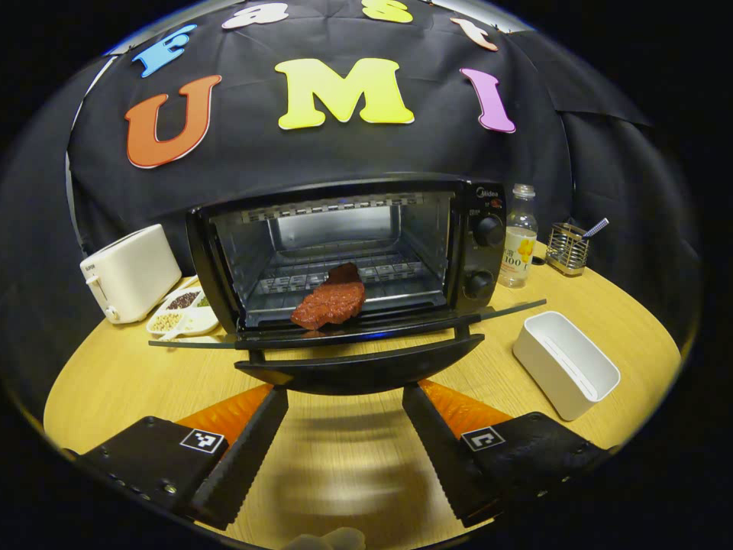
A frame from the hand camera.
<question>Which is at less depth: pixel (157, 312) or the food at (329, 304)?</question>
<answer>the food at (329, 304)</answer>
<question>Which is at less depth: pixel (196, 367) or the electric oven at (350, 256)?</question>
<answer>pixel (196, 367)</answer>
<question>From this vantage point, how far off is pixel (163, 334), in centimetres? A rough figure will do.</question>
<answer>around 26cm</answer>
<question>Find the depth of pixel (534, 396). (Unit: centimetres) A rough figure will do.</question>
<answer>around 17cm</answer>
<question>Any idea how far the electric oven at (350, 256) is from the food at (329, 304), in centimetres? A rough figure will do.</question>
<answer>around 16cm</answer>
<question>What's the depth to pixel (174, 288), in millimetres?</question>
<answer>around 406mm</answer>
